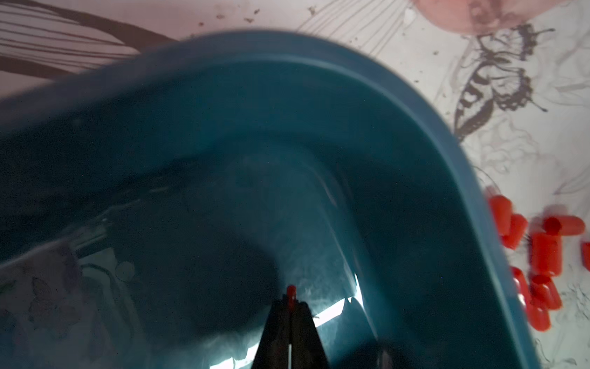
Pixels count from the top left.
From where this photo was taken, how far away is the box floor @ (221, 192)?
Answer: About 10.1 centimeters
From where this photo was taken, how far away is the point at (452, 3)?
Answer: About 12.5 centimeters
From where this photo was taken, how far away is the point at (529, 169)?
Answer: About 14.1 centimeters
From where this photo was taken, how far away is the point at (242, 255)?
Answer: About 10.4 centimeters
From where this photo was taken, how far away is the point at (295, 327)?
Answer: About 7.9 centimeters
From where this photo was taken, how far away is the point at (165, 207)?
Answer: About 9.6 centimeters
